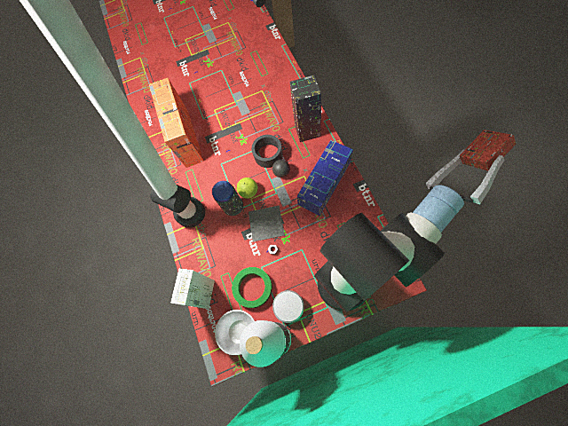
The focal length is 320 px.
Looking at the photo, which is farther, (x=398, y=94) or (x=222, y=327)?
(x=398, y=94)

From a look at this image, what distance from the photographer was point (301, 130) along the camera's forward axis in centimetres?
100.8

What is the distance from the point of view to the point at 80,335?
61.12 inches

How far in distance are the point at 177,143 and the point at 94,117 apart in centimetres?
140.2

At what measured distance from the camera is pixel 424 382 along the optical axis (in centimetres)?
49.0

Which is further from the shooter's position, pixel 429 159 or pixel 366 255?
pixel 429 159

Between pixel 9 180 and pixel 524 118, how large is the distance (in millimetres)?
2913

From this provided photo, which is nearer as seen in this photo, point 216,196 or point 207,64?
point 216,196

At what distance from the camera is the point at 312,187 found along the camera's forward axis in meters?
0.930

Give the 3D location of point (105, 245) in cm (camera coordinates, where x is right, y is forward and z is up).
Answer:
(-94.3, 169.8, -17.1)

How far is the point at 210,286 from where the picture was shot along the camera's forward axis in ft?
2.998

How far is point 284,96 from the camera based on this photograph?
1137 millimetres

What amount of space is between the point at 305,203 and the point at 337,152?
0.182 metres

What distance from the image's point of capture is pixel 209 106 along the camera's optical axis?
1155 millimetres

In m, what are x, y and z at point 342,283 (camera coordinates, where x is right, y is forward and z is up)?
(0.123, 0.682, -0.149)

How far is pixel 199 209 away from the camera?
0.986 m

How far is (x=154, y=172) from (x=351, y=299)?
54.3 cm
